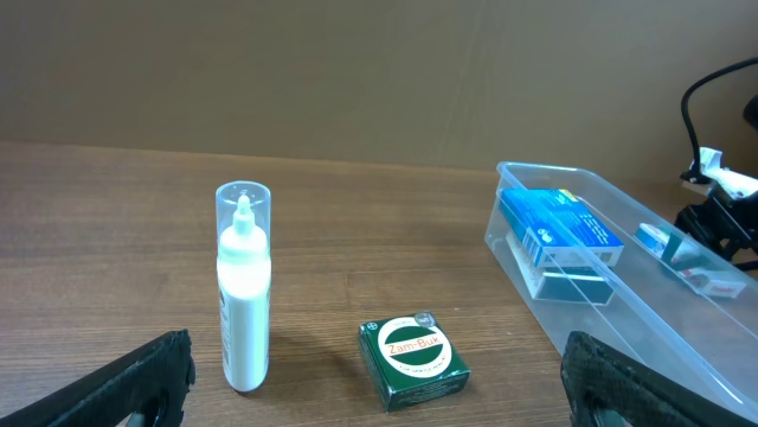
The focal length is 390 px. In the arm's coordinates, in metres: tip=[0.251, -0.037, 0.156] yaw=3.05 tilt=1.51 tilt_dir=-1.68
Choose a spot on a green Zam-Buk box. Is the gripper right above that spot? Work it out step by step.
Green Zam-Buk box: at (419, 371)
Spot straight below the gripper: below the picture
Gap right in the picture ≈ 0.051 m
Gap up in the picture ≈ 0.111 m
Picture right, in the arm's axes = (cos(yaw), sin(yaw)) = (cos(3.05), sin(3.05)) = (-0.996, 0.091)
Picture up, in the arm's axes = (-sin(yaw), cos(yaw)) = (-0.091, -0.996)
Move = gap right × picture right + gap up × picture up = 0.051 × (-0.996, 0.091) + 0.111 × (-0.091, -0.996) = (-0.061, -0.106) m
Goal = tip + move = (0.251, -0.037) + (-0.061, -0.106) = (0.190, -0.143) m
Distance to move = √((-0.061)² + (-0.106)²) = 0.122 m
Lined up (within 0.02 m)? 0.122 ≥ 0.02, so no
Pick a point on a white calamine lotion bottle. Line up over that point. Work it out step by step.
White calamine lotion bottle: at (243, 196)
Spot straight below the gripper: below the picture
Gap right in the picture ≈ -0.069 m
Gap up in the picture ≈ 0.117 m
Picture right, in the arm's axes = (cos(yaw), sin(yaw)) = (cos(3.05), sin(3.05)) = (-0.996, 0.091)
Picture up, in the arm's axes = (-sin(yaw), cos(yaw)) = (-0.091, -0.996)
Move = gap right × picture right + gap up × picture up = -0.069 × (-0.996, 0.091) + 0.117 × (-0.091, -0.996) = (0.058, -0.123) m
Goal = tip + move = (0.251, -0.037) + (0.058, -0.123) = (0.309, -0.160) m
Distance to move = √(0.058² + (-0.123)²) = 0.136 m
Lined up already (within 0.02 m)? 0.136 ≥ 0.02, so no
